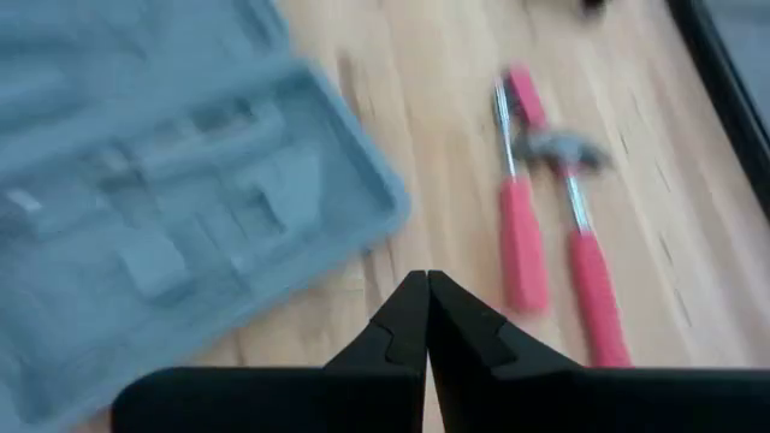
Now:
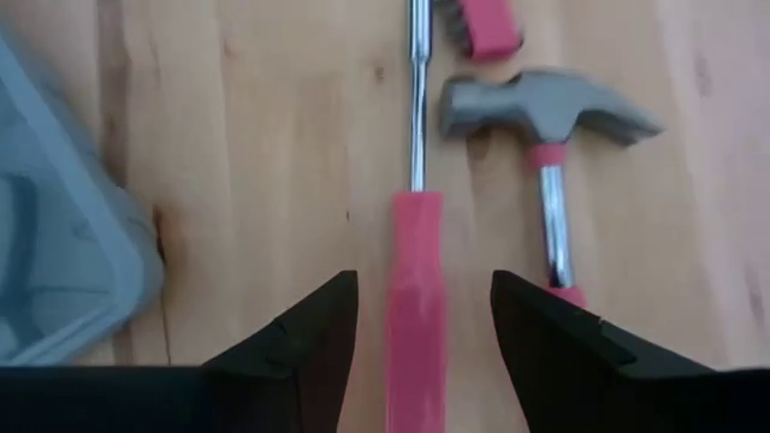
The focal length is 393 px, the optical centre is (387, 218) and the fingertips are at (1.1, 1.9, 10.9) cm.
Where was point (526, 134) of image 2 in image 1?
[558, 161]
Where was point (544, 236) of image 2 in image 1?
[572, 209]
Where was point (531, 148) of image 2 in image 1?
[560, 168]
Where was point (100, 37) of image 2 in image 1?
[343, 90]
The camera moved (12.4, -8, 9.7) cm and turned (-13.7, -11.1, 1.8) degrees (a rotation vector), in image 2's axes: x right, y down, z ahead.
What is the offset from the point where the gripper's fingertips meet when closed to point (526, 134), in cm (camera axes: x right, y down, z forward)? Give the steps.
Match in image 1: (558, 161)
Lens distortion: small
With the camera's turn undone = (558, 161) rotated by (13.7, 11.1, -1.8) degrees = (672, 38)
Shift in x = 672 - 526 = 146 px
Pixels from centre = 672 - 387 = 285 px
Depth = (focal length × move right - pixels from centre × move ahead) / shift = (393 × 12.4 - 285 × 9.7) / 146 = (4873.2 - 2764.5) / 146 = 2108.7 / 146 = 14.4 cm
Right of the camera = (x - centre x) × depth / focal length = (526 - 387) × 14.4 / 393 = 5.1 cm
Down from the camera = (y - centre y) × depth / focal length = (134 - 218) × 14.4 / 393 = -3.1 cm
From the fingertips = (right, down, depth) - fingertips = (5.1, -3.1, 14.4) - (1.1, 1.9, 10.9) = (4.0, -5.0, 3.5) cm
Between the fingers? no
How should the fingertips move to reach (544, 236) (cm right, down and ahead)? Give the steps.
Match in image 1: (572, 209)
Lens distortion: small
With the camera's turn undone = (572, 209) rotated by (13.7, 11.1, -1.8) degrees = (684, 97)
Shift in x = 684 - 544 = 140 px
Pixels from centre = 684 - 387 = 297 px
Depth = (focal length × move right - pixels from centre × move ahead) / shift = (393 × 12.4 - 297 × 9.7) / 140 = (4873.2 - 2880.9) / 140 = 1992.3 / 140 = 14.2 cm
Right of the camera = (x - centre x) × depth / focal length = (544 - 387) × 14.2 / 393 = 5.7 cm
Down from the camera = (y - centre y) × depth / focal length = (236 - 218) × 14.2 / 393 = 0.7 cm
From the fingertips = (right, down, depth) - fingertips = (5.7, 0.7, 14.2) - (1.1, 1.9, 10.9) = (4.6, -1.2, 3.3) cm
Between the fingers? no
